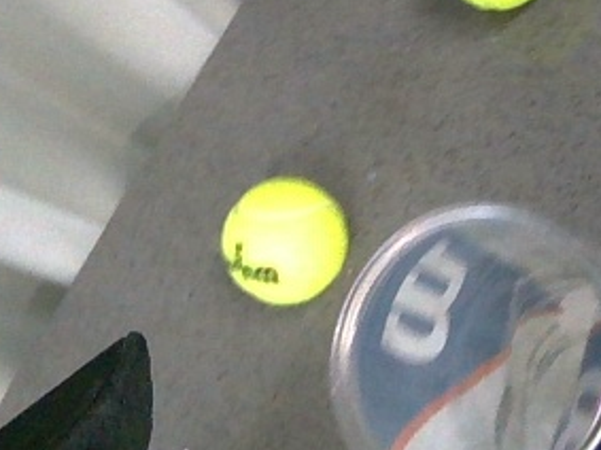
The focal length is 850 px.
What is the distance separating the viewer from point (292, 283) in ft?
1.470

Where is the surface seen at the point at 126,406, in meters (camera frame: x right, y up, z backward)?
(-0.019, -0.020, -0.098)

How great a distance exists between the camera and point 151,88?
1.991 feet

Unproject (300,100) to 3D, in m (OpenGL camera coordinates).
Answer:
(0.001, 0.081, -0.552)

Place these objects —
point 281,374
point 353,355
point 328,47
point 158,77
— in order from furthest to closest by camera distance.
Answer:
point 158,77 > point 328,47 > point 281,374 > point 353,355

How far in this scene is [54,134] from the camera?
562mm

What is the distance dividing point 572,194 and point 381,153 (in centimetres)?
12.2

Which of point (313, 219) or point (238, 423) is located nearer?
point (313, 219)

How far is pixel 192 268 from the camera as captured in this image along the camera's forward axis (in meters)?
0.548

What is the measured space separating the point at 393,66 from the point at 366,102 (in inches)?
1.11

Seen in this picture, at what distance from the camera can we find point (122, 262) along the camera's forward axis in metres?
0.584

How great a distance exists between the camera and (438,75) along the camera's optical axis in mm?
497

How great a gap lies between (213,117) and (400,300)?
0.379 metres

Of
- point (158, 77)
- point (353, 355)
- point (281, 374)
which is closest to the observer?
point (353, 355)

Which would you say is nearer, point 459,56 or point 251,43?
point 459,56

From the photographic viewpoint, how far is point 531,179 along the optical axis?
43.8cm

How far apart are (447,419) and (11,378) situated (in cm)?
44.9

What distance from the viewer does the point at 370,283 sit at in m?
0.231

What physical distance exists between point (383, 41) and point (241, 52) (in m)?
0.116

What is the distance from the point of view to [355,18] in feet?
1.817

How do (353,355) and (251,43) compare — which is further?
(251,43)

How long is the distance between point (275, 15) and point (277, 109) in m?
0.080

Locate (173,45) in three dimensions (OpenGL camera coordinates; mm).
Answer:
(-85, 122, -587)
